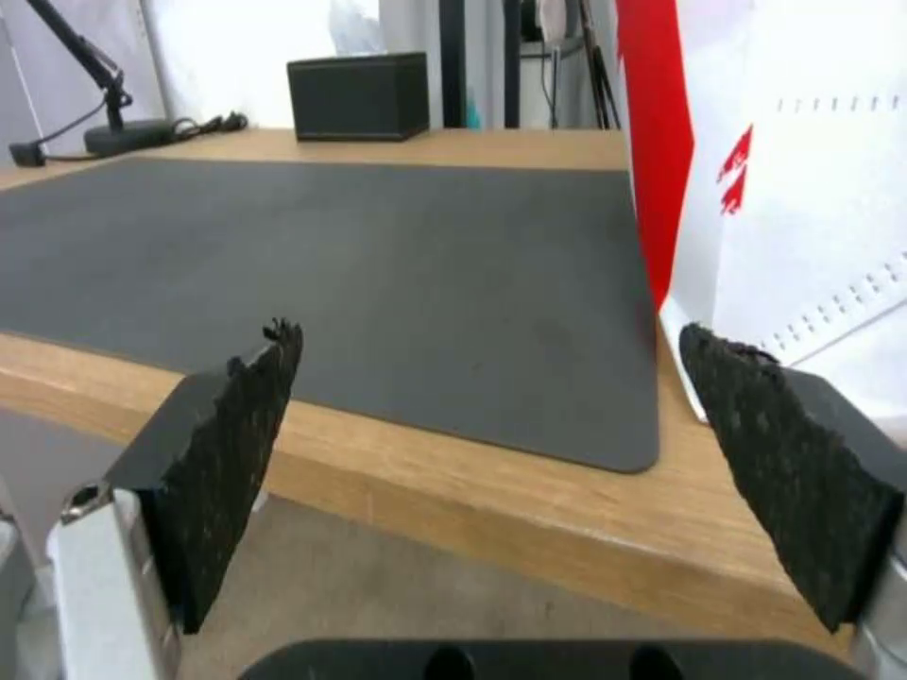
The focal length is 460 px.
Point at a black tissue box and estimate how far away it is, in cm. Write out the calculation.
Location: (348, 97)
Edges: (292, 103), (427, 95)
Apparent span = √((427 − 292)² + (103 − 95)²) = 135 px
Physical span ≈ 22.9 cm
Depth = focal length × physical span ÷ apparent span = 460 × 22.9 ÷ 135 = 78.0 cm
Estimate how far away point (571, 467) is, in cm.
17.9
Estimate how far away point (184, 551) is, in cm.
7.7
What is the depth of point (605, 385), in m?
0.217
